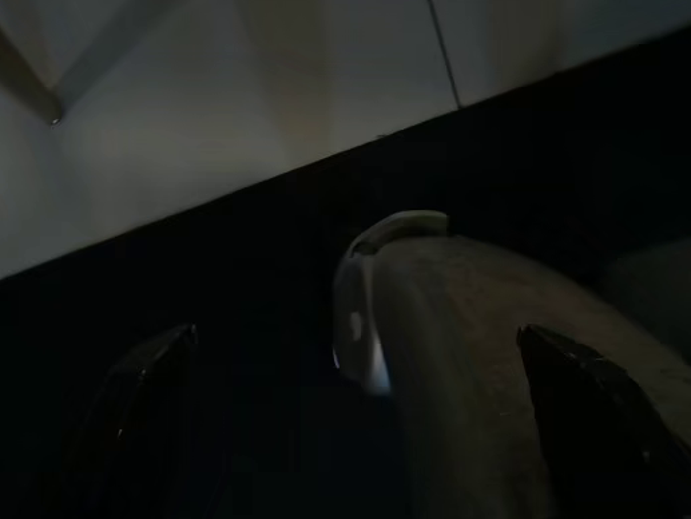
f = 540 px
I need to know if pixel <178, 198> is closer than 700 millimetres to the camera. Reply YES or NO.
YES
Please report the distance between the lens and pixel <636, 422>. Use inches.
3.0 inches
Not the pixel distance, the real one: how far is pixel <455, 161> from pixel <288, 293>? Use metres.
0.191 metres
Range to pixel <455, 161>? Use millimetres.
488 millimetres
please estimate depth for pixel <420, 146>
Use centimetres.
48.0 centimetres
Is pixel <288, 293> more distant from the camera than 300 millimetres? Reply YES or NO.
YES
